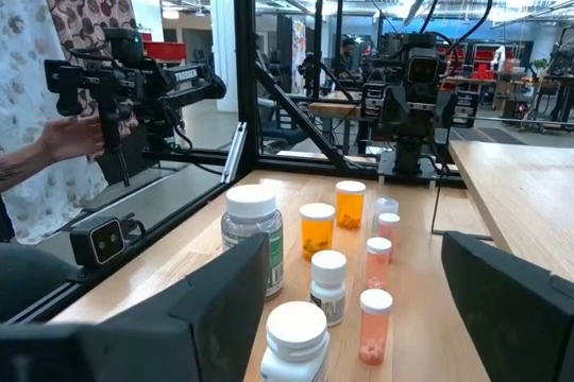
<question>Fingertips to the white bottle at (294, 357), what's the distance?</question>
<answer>Looks like 13 cm.</answer>
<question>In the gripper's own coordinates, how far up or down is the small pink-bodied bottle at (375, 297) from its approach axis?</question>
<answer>Shift 12 cm down.</answer>
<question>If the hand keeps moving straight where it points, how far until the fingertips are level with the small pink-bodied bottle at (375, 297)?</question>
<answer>It's 13 cm.</answer>
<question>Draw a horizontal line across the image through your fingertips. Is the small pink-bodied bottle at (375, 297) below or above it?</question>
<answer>In the image, the small pink-bodied bottle at (375, 297) is below the fingertips.</answer>
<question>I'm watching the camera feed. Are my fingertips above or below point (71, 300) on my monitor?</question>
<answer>In the frame, the fingertips are above point (71, 300).</answer>
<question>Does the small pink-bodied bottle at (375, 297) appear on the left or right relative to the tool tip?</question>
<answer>Easy: right.</answer>
